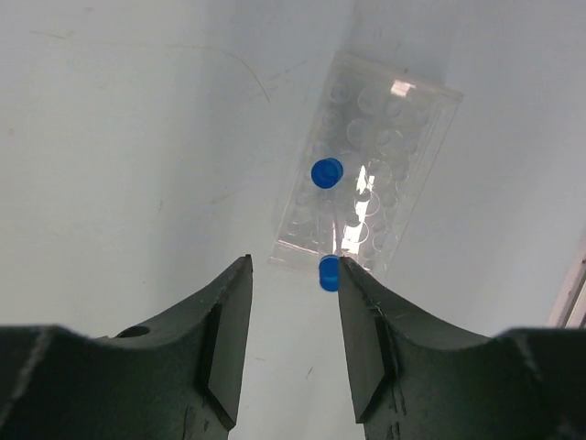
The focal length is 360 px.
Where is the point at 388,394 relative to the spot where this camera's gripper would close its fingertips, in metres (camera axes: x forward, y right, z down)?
(-0.083, 0.018, 0.015)

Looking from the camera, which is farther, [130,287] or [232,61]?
[130,287]

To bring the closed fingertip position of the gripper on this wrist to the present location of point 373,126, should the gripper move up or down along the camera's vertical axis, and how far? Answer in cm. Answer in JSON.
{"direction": "up", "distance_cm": 8.1}

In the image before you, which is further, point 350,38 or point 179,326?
point 350,38

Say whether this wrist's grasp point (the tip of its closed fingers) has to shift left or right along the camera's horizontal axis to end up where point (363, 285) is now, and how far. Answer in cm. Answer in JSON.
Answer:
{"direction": "right", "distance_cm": 2.1}

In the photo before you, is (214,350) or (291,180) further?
(291,180)

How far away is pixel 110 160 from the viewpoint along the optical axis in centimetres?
25.7

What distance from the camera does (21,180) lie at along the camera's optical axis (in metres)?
0.266

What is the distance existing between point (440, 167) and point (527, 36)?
3.62 inches

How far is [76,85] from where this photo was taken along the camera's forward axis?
24.5 centimetres

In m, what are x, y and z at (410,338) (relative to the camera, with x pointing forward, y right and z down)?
(0.066, 0.021, 0.021)

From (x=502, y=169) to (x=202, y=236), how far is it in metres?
0.215

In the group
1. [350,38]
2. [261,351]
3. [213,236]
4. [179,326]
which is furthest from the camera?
[261,351]

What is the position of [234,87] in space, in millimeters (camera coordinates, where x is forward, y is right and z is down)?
(237, -41, -90)

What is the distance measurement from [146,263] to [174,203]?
2.18 inches

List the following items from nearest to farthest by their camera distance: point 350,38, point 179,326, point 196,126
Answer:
1. point 179,326
2. point 350,38
3. point 196,126

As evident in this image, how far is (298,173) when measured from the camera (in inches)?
9.82

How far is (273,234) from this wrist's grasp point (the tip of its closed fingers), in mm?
115

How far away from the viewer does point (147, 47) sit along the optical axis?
0.235 metres

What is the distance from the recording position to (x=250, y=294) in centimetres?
14.6

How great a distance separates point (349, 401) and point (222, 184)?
0.205m

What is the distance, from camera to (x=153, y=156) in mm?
254

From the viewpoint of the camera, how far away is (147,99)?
0.243 m

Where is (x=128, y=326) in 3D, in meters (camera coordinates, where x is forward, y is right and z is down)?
(0.294, -0.140, 0.086)

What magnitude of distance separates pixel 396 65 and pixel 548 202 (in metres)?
0.139

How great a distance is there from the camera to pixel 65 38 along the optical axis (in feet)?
0.777

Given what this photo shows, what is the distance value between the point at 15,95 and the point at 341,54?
22.9cm
